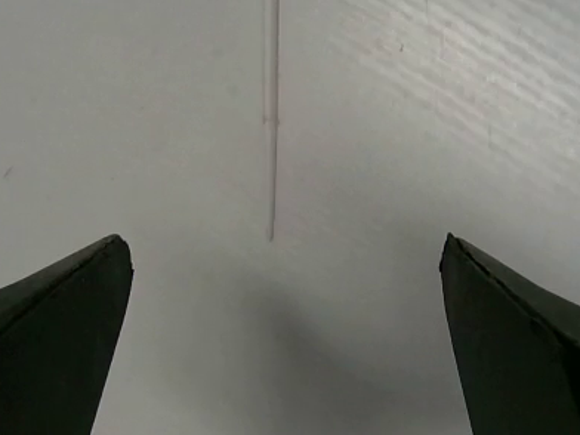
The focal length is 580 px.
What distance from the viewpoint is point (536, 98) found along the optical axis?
212mm

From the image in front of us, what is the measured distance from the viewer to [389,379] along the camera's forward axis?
0.781 feet

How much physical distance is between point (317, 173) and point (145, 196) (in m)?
0.08

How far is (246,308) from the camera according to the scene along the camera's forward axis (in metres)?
0.25

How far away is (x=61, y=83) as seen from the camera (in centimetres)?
26.8

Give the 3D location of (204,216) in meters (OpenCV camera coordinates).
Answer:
(-0.037, -0.001, 0.254)

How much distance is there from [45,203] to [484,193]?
0.652 ft

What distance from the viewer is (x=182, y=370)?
0.26 metres

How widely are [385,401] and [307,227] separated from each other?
0.256ft

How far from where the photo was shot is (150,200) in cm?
26.1

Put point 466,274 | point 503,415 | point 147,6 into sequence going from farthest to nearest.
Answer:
point 147,6, point 466,274, point 503,415

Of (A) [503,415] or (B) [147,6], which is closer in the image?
(A) [503,415]

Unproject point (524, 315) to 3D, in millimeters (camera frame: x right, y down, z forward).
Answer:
(38, 16, 93)

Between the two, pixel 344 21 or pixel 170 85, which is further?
pixel 170 85

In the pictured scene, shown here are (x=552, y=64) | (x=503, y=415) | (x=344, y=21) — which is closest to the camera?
(x=503, y=415)

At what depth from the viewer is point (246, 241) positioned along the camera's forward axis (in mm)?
250

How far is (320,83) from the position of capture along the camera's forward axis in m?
0.23

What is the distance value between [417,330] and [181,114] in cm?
13.5

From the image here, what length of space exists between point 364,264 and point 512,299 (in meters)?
0.14

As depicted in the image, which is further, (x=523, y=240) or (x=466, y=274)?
(x=523, y=240)

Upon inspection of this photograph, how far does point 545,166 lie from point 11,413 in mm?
191

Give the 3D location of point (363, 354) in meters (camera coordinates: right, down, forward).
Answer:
(0.030, 0.056, 0.240)

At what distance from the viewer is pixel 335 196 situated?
0.24 metres
